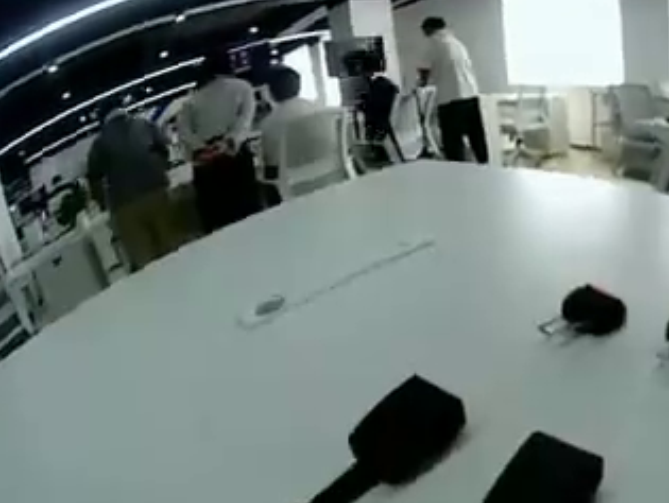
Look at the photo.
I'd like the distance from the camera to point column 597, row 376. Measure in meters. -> 0.299 m
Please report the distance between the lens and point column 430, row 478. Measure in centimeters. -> 26.0 cm
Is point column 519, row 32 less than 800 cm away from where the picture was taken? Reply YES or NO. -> YES
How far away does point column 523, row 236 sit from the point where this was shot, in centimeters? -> 59.3 cm
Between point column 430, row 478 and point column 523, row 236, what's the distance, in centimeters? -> 42.7 cm
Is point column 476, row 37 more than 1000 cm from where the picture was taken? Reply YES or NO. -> NO
